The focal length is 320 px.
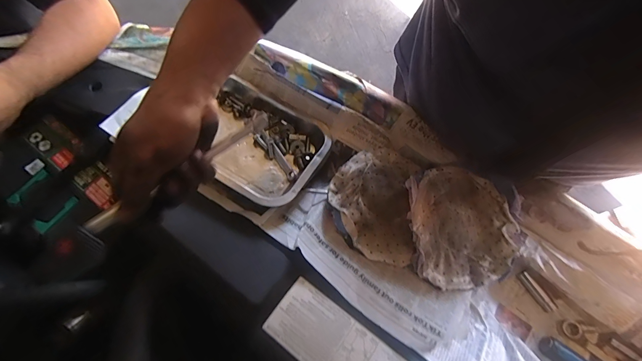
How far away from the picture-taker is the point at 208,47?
294 mm

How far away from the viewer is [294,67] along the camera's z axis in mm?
556

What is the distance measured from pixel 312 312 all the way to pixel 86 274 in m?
0.331

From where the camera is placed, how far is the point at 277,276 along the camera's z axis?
43.0 centimetres

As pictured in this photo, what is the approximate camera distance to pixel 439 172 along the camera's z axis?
49.8 cm

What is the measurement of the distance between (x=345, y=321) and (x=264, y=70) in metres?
0.418

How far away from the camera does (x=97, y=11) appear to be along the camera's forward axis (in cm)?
57.7

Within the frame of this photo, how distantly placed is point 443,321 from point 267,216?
28.2 cm

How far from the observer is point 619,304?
429 mm

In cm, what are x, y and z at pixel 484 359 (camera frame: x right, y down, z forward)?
(21.4, 23.4, 42.0)

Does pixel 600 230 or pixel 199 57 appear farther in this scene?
pixel 600 230

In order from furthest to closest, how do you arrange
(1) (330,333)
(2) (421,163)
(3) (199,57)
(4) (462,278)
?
(2) (421,163), (4) (462,278), (1) (330,333), (3) (199,57)

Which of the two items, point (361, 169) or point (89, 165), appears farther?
point (89, 165)

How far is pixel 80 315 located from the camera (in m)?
0.477

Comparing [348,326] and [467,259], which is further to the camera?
[467,259]

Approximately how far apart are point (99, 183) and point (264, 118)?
0.369 meters

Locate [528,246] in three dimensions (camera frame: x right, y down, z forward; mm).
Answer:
(304, 97, 471)

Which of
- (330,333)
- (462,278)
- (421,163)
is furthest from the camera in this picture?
(421,163)

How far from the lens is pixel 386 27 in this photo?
204.2 centimetres

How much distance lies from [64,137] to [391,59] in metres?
1.706

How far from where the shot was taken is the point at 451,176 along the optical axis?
48.8 cm

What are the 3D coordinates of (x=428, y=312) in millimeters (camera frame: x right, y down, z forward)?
(146, 179, 434)

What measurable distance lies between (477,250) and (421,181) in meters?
0.127
